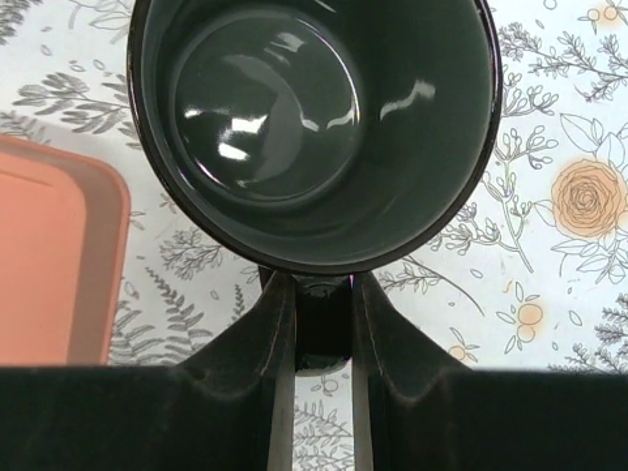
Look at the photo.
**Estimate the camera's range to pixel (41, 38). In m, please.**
0.236

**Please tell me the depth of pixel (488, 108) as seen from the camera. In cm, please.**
12.4

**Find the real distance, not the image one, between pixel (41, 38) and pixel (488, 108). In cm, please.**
21.2

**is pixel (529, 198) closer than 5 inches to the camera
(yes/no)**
no

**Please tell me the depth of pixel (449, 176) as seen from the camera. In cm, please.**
12.9

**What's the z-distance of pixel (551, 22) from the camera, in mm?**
243

